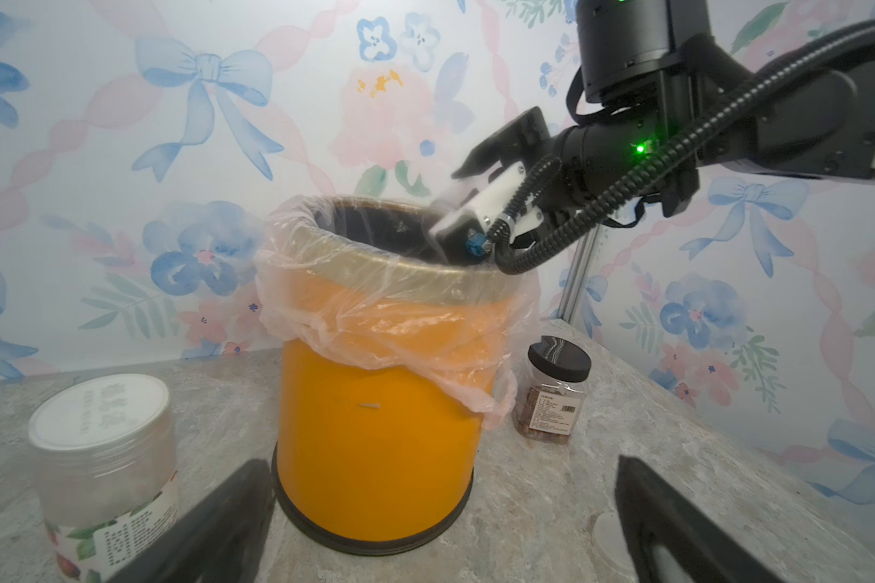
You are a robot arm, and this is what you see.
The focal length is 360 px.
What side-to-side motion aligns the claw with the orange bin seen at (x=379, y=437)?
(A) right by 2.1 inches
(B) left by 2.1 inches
B
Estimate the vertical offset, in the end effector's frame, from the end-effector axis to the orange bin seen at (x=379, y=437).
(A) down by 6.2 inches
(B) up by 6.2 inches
A
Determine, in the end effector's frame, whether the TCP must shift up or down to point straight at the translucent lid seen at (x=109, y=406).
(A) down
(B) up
A
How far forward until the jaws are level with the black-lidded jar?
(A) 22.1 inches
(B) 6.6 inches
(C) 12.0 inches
C
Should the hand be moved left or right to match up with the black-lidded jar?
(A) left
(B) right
B
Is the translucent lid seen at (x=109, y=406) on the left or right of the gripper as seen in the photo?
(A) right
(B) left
B
